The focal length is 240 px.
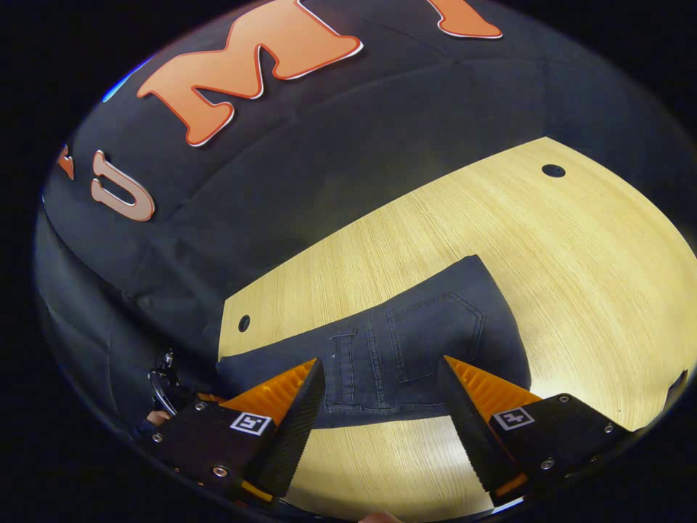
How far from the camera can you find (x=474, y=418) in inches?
2.64

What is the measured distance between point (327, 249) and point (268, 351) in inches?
11.88

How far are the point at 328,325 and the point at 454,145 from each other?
492 mm

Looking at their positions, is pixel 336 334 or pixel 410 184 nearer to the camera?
pixel 336 334

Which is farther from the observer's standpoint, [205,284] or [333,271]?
[205,284]

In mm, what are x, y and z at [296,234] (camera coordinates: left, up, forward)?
(128, 75, 557)

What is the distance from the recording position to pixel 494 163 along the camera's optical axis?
447 mm

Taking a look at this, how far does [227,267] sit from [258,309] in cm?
16.7

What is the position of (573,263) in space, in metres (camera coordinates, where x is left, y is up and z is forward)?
(-0.344, 0.000, 0.234)

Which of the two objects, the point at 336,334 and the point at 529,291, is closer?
the point at 529,291

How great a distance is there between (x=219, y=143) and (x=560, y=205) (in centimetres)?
65.0

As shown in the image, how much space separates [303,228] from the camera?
544 millimetres

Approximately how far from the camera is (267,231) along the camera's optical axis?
52.9 cm

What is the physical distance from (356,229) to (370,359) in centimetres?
34.3

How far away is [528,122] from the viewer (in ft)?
1.154

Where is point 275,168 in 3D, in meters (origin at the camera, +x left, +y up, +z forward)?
(0.142, 0.198, 0.397)

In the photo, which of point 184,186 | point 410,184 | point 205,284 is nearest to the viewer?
point 184,186

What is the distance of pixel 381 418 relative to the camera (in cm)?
24.6

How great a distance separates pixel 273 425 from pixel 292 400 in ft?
0.086

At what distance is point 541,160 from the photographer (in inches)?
14.73

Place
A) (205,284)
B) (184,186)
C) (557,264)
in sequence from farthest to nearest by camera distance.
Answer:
(205,284)
(184,186)
(557,264)

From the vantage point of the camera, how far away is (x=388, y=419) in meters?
0.242

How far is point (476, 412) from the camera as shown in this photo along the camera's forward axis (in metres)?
0.069
